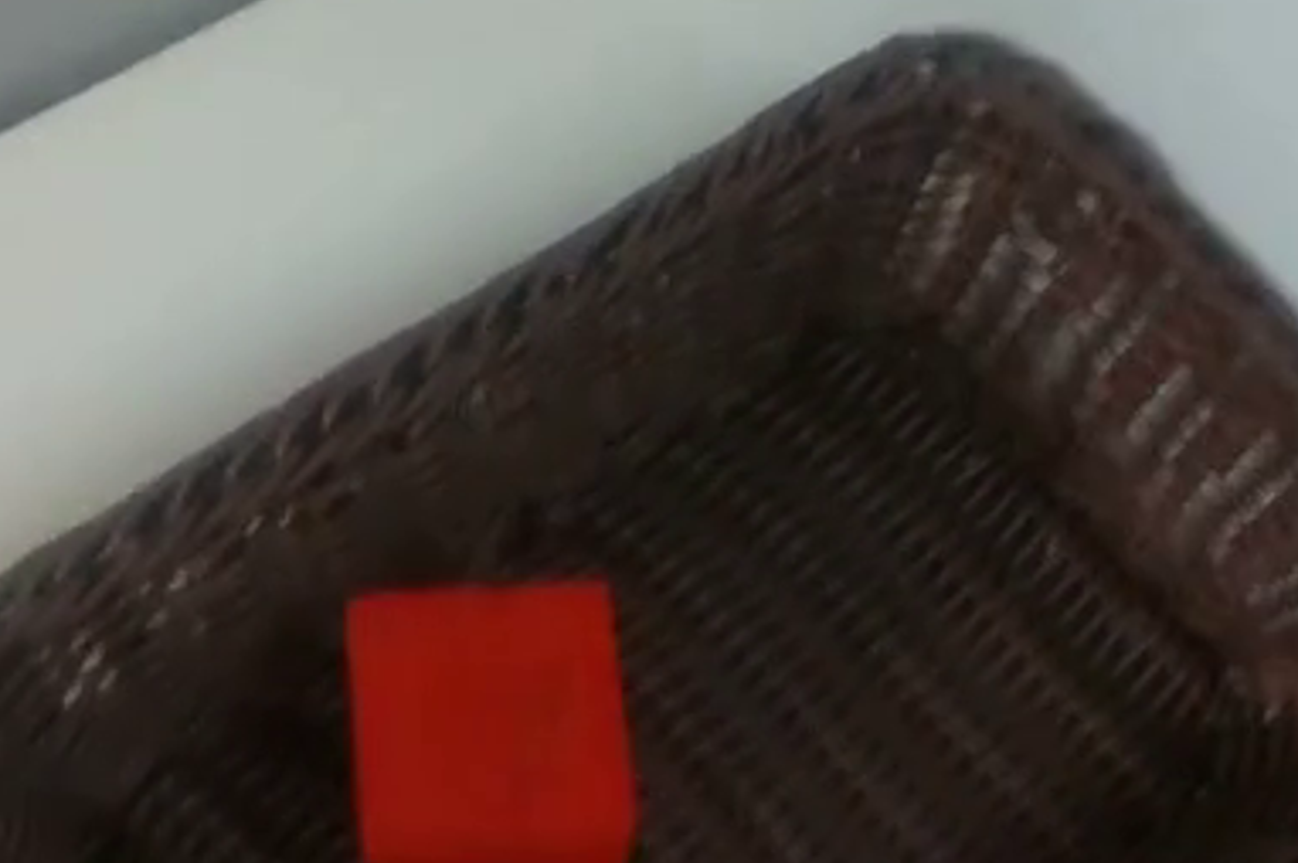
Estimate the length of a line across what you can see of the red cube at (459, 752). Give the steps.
Physical size ≈ 4.9 cm
Edges: (353, 759), (628, 741)
Apparent size = √((628 - 353)² + (759 - 741)²) = 276 px
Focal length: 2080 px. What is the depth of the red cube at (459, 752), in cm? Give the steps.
Distance from the camera = focal length · physical size / apparent size = 2080 · 4.9 / 276 = 36.9 cm
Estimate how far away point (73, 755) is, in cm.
39.4
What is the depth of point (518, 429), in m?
0.417
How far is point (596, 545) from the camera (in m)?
0.445
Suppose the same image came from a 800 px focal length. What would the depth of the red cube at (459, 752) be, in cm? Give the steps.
Distance from the camera = focal length · physical size / apparent size = 800 · 4.9 / 276 = 14.2 cm
